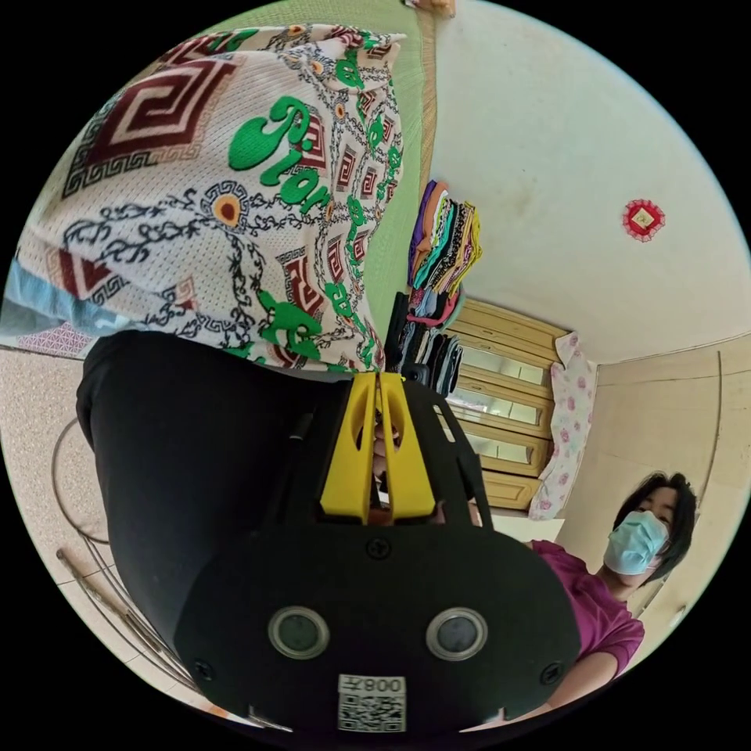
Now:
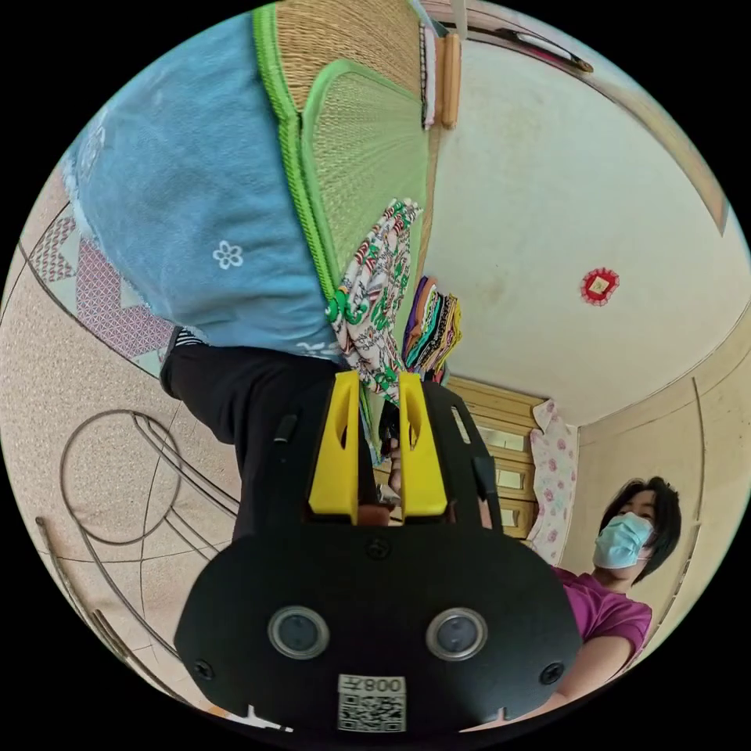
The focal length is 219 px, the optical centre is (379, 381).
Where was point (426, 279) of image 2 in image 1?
[435, 184]
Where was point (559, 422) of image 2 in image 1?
[581, 358]
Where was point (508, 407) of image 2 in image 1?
[529, 336]
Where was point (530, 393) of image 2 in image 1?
[553, 323]
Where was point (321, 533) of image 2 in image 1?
on the gripper
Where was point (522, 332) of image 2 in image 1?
[551, 253]
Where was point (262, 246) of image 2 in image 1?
out of view
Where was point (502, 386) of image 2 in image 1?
[523, 311]
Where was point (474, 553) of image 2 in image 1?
on the gripper
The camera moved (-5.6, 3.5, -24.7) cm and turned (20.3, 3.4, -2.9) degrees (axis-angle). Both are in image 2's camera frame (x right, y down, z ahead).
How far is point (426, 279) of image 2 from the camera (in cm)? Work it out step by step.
In image 1: (435, 184)
Lens distortion: too large to triangulate
Depth by eye ≈ 173.6 cm
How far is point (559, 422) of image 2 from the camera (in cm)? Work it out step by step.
In image 1: (581, 358)
Lens distortion: too large to triangulate
Depth by eye ≈ 255.4 cm
